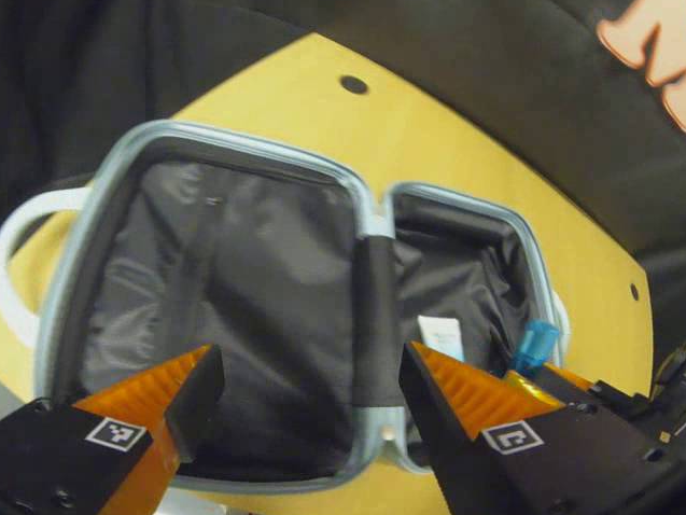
* **distance from camera to the surface at (478, 7) (millimetres):** 391
* **dist the surface at (298, 463) to the surface at (71, 245) (millimetres):** 244
* **the surface at (179, 233) camera depth (millimetres):** 252
* **depth order the surface at (116, 35) vs the surface at (71, 245) - farther:** surface at (116, 35)
